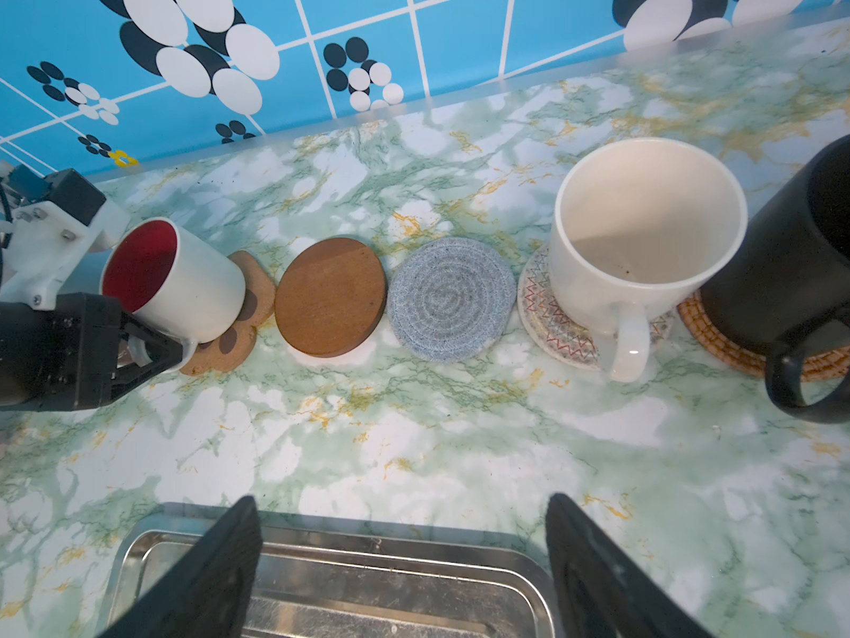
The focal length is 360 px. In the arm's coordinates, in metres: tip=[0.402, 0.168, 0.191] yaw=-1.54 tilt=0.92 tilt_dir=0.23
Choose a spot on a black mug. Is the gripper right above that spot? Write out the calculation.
Black mug: pixel (813, 249)
Going straight down, the gripper lands at: (456, 498)
Error right in the image ≈ 0.177 m
Error up in the image ≈ 0.101 m
Image right, in the arm's axes = (cos(yaw), sin(yaw)) = (cos(-1.54), sin(-1.54)) = (0.031, -1.000)
Image up, in the arm's axes = (-sin(yaw), cos(yaw)) = (1.000, 0.031)
Move = error right * image right + error up * image up = 0.177 * (0.031, -1.000) + 0.101 * (1.000, 0.031) = (0.106, -0.174) m
Goal = tip + move = (0.402, 0.168) + (0.106, -0.174) = (0.508, -0.006) m
Distance to move = sqrt(0.106^2 + (-0.174)^2) = 0.204 m
Lined up (within 0.02 m)? 0.204 >= 0.02, so no
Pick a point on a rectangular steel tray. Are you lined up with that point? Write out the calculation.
Rectangular steel tray: pixel (360, 580)
Going straight down, the gripper lands at: (456, 498)
Error right in the image ≈ -0.071 m
Error up in the image ≈ -0.050 m
Image right, in the arm's axes = (cos(yaw), sin(yaw)) = (cos(-1.54), sin(-1.54)) = (0.031, -1.000)
Image up, in the arm's axes = (-sin(yaw), cos(yaw)) = (1.000, 0.031)
Move = error right * image right + error up * image up = -0.071 * (0.031, -1.000) + (-0.050) * (1.000, 0.031) = (-0.052, 0.069) m
Goal = tip + move = (0.402, 0.168) + (-0.052, 0.069) = (0.350, 0.237) m
Distance to move = sqrt((-0.052)^2 + 0.069^2) = 0.086 m
Lined up (within 0.02 m)? 0.086 >= 0.02, so no
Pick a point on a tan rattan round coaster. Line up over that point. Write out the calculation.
Tan rattan round coaster: pixel (719, 336)
Going straight down, the gripper lands at: (456, 498)
Error right in the image ≈ 0.183 m
Error up in the image ≈ 0.094 m
Image right, in the arm's axes = (cos(yaw), sin(yaw)) = (cos(-1.54), sin(-1.54)) = (0.031, -1.000)
Image up, in the arm's axes = (-sin(yaw), cos(yaw)) = (1.000, 0.031)
Move = error right * image right + error up * image up = 0.183 * (0.031, -1.000) + 0.094 * (1.000, 0.031) = (0.100, -0.180) m
Goal = tip + move = (0.402, 0.168) + (0.100, -0.180) = (0.502, -0.012) m
Distance to move = sqrt(0.100^2 + (-0.180)^2) = 0.206 m
Already lined up (within 0.02 m)? 0.206 >= 0.02, so no
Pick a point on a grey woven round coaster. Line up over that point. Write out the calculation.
Grey woven round coaster: pixel (450, 298)
Going straight down, the gripper lands at: (456, 498)
Error right in the image ≈ 0.005 m
Error up in the image ≈ 0.142 m
Image right, in the arm's axes = (cos(yaw), sin(yaw)) = (cos(-1.54), sin(-1.54)) = (0.031, -1.000)
Image up, in the arm's axes = (-sin(yaw), cos(yaw)) = (1.000, 0.031)
Move = error right * image right + error up * image up = 0.005 * (0.031, -1.000) + 0.142 * (1.000, 0.031) = (0.142, -0.001) m
Goal = tip + move = (0.402, 0.168) + (0.142, -0.001) = (0.544, 0.167) m
Distance to move = sqrt(0.142^2 + (-0.001)^2) = 0.142 m
Already lined up (within 0.02 m)? 0.142 >= 0.02, so no
